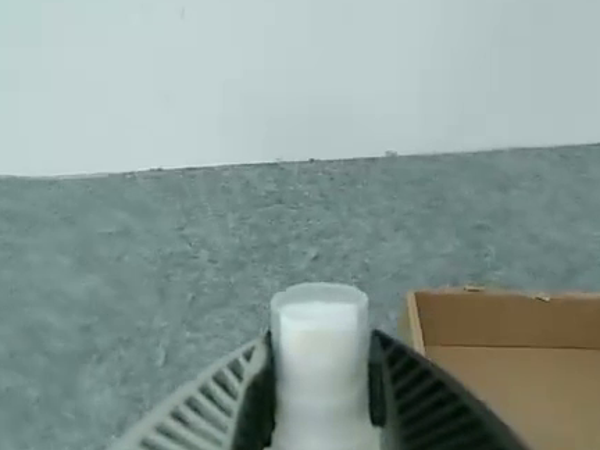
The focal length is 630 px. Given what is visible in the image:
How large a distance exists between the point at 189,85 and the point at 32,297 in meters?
0.178

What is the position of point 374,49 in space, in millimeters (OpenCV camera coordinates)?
(54, -127, 458)

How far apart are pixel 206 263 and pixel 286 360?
27.4cm

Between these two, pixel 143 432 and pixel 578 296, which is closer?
pixel 143 432

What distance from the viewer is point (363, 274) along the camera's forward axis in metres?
0.393

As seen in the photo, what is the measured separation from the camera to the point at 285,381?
126 mm

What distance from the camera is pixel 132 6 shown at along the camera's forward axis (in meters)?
0.414

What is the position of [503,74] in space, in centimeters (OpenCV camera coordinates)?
(16.2, -12.0, 49.4)

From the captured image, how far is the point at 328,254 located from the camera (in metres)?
0.404

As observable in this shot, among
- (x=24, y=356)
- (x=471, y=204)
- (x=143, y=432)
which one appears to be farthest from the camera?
(x=471, y=204)

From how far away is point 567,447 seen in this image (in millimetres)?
321

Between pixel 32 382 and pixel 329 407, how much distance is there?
0.835ft

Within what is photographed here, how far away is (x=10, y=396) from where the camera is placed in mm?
326

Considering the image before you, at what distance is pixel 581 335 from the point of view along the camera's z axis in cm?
36.3

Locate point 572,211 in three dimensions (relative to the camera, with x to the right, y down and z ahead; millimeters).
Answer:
(206, -10, 460)

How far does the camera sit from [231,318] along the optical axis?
36.3 centimetres

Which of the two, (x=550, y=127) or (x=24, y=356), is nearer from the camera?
(x=24, y=356)

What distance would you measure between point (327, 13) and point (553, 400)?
291 millimetres

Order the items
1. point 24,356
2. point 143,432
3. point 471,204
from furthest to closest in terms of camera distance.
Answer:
point 471,204 > point 24,356 > point 143,432

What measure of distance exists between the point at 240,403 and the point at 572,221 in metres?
0.408

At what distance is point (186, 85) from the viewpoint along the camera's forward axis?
451 mm

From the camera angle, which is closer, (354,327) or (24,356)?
(354,327)

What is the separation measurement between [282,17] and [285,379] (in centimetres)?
35.2
